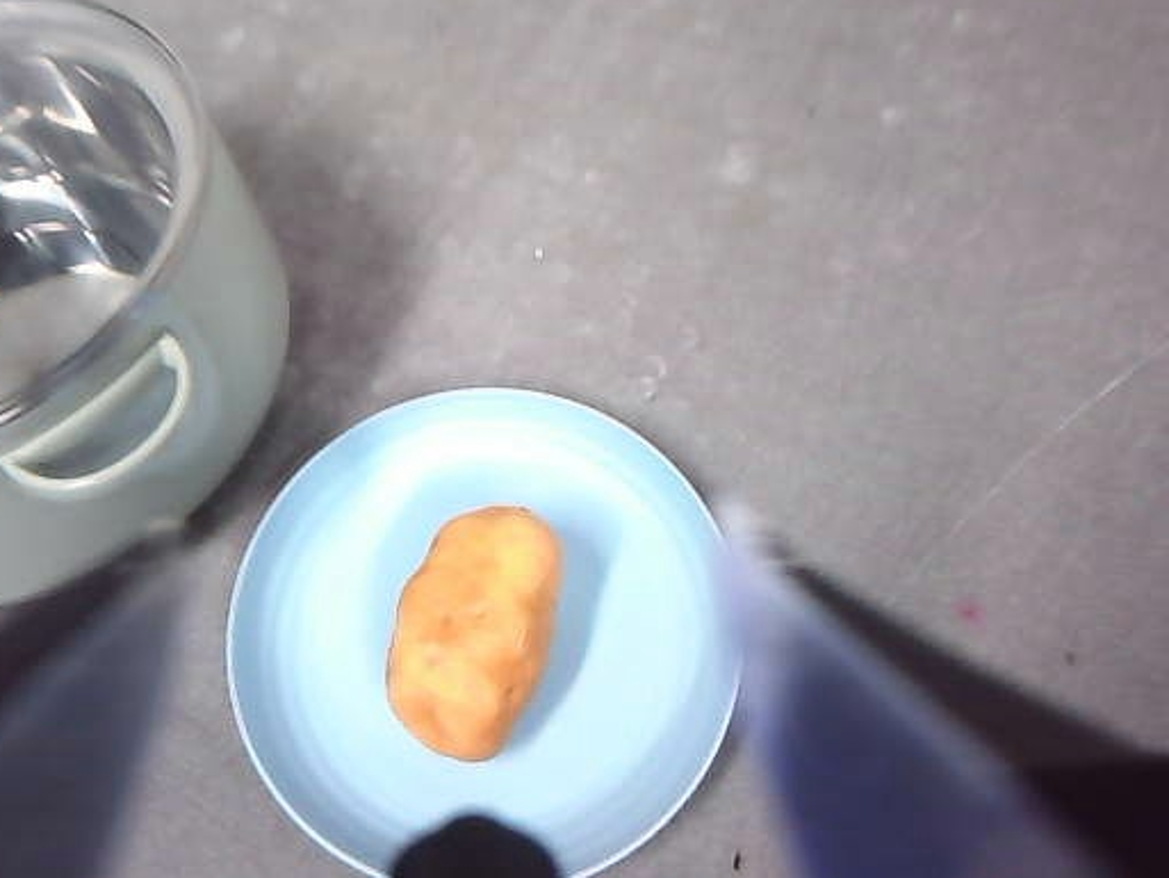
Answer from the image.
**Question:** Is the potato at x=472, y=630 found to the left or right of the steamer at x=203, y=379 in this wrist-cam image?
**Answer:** right

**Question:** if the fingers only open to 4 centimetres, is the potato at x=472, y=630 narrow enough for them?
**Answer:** No

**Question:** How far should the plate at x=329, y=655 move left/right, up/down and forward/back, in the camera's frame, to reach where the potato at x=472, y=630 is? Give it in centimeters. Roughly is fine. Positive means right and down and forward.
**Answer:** 6, -3, -6

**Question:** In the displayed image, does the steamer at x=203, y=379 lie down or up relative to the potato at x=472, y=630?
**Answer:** up

